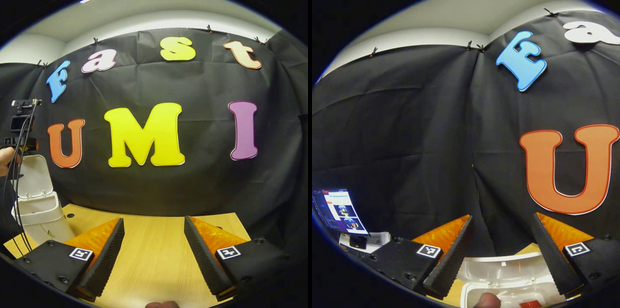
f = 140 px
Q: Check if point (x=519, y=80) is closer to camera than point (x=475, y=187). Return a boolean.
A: True
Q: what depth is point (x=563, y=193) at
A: About 30.6 centimetres
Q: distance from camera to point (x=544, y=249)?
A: About 6.3 centimetres
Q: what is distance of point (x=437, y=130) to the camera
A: About 60.6 centimetres
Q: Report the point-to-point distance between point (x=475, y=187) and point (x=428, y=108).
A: About 47.4 centimetres
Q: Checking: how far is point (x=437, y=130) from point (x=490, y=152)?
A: About 26.9 centimetres
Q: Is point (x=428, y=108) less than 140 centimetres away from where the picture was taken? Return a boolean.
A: True
